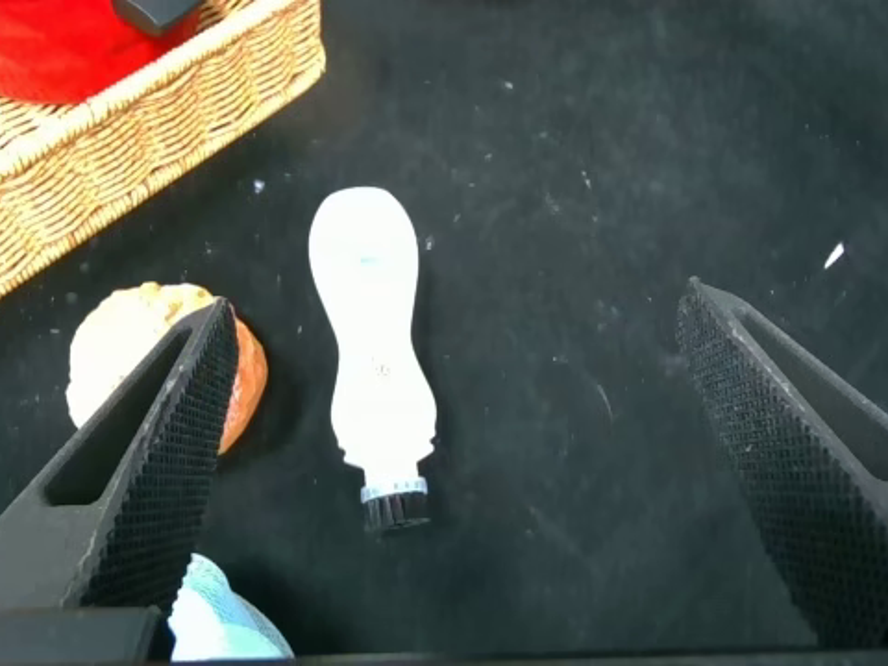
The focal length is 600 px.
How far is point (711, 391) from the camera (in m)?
0.11
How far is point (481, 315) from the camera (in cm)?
29.2
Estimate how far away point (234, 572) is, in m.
0.24
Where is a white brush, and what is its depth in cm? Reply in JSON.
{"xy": [374, 352], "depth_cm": 24.4}
